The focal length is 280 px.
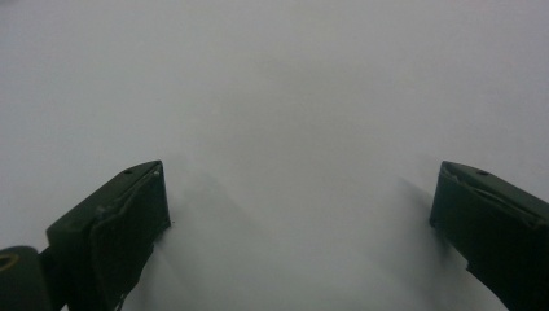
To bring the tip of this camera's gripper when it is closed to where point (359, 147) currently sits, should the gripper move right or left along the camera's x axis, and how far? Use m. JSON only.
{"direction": "right", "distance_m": 0.028}

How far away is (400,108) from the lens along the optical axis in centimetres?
12.5

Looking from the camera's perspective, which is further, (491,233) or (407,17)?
(407,17)

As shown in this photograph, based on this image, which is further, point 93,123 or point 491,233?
point 93,123

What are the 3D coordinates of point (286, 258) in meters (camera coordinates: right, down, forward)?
(0.005, 0.038, 0.102)

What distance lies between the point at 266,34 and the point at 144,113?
0.07 metres

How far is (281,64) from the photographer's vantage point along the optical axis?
0.453 ft

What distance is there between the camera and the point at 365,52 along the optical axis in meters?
0.14

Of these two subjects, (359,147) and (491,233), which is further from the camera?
(359,147)

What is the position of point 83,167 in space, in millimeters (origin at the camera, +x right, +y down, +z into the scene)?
(-79, 5, 117)

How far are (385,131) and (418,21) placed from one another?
0.232ft

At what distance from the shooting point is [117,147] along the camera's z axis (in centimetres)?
12.1

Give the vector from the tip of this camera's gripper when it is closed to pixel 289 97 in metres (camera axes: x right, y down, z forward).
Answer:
(-0.002, -0.033, 0.018)

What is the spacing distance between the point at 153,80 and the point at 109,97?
2.1 cm

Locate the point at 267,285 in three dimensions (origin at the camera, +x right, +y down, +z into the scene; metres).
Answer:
(-0.002, 0.046, 0.099)

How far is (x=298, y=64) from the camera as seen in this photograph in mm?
138

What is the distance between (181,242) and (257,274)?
0.03 meters

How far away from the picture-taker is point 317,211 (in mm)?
110

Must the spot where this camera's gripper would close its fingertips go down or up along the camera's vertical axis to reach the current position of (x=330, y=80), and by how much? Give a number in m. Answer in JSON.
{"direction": "up", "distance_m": 0.042}

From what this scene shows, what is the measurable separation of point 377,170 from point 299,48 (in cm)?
7.2

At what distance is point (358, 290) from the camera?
9.8 centimetres

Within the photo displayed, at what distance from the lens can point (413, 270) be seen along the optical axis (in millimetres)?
102

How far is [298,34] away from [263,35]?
1.8 cm

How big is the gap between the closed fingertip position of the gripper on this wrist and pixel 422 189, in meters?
0.05

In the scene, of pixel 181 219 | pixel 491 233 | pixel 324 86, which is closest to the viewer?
pixel 491 233

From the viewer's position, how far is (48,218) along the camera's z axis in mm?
107

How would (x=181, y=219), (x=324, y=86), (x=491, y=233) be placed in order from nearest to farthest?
(x=491, y=233)
(x=181, y=219)
(x=324, y=86)
